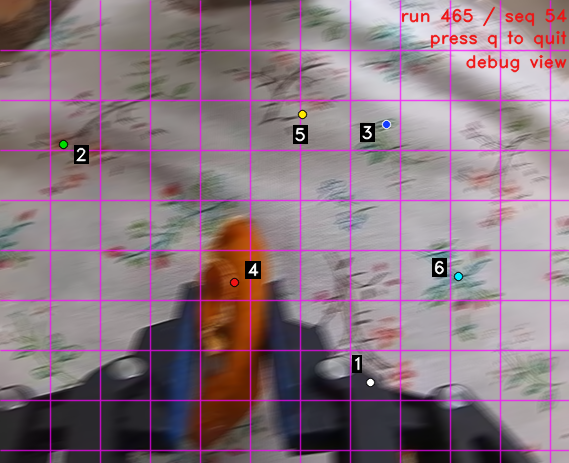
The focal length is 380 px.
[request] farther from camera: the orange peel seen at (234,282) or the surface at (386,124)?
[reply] The surface at (386,124)
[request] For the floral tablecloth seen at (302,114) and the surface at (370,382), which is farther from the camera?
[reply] The floral tablecloth seen at (302,114)
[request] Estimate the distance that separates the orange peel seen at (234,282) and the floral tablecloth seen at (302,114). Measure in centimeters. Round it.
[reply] ~9 cm
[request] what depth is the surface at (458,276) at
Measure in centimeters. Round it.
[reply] ~15 cm
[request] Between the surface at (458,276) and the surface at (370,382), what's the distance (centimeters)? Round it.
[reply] ~9 cm
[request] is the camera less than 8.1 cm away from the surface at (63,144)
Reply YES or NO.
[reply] NO
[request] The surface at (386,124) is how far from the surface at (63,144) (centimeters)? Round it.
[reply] ~15 cm
